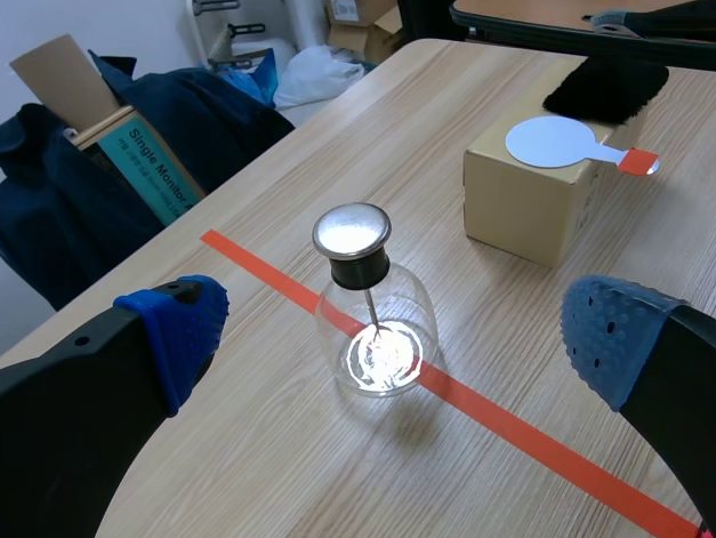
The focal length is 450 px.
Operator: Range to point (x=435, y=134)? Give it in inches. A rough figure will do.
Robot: 23 inches
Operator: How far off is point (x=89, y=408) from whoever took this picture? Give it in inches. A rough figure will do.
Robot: 3 inches
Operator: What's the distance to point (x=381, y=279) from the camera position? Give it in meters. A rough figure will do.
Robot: 0.30 meters
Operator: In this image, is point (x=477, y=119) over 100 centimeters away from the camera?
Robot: no
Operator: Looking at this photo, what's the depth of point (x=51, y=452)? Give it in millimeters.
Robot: 65 millimeters
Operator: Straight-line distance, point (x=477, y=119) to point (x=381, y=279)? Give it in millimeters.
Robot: 387 millimeters
